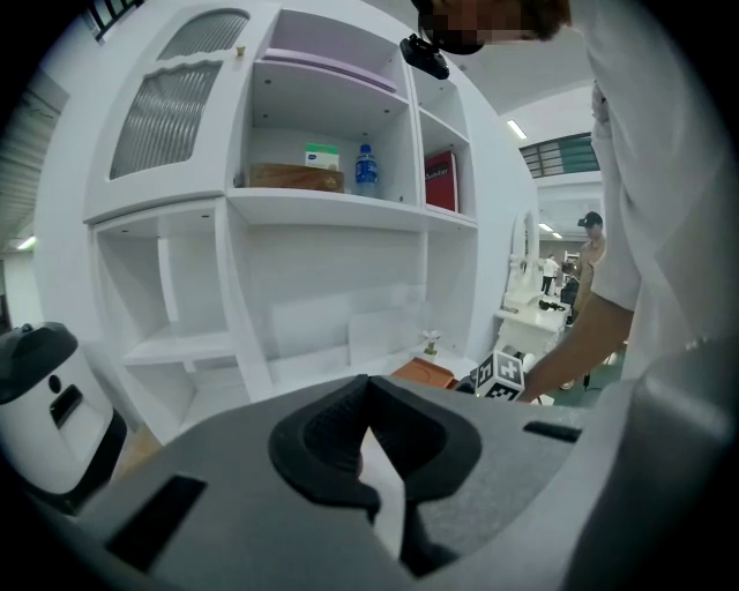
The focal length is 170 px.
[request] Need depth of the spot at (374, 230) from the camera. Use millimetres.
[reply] The spot at (374, 230) sits about 651 millimetres away.
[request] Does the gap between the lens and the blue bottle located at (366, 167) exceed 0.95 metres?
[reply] Nope
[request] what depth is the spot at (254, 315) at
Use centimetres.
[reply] Its depth is about 40.6 centimetres.
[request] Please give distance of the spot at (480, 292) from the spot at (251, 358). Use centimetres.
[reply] Estimated: 118.4 centimetres.
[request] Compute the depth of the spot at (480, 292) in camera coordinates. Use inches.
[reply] Its depth is about 39.1 inches.
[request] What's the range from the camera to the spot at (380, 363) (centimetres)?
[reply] That's 66.0 centimetres.
